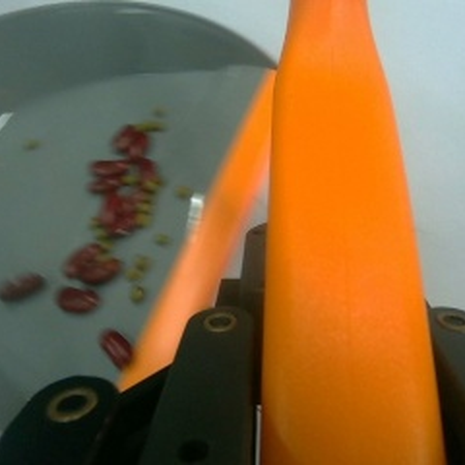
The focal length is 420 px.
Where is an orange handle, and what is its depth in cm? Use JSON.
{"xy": [351, 392], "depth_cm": 6.2}
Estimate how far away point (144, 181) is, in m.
0.183
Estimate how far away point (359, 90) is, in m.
0.088
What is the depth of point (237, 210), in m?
0.173
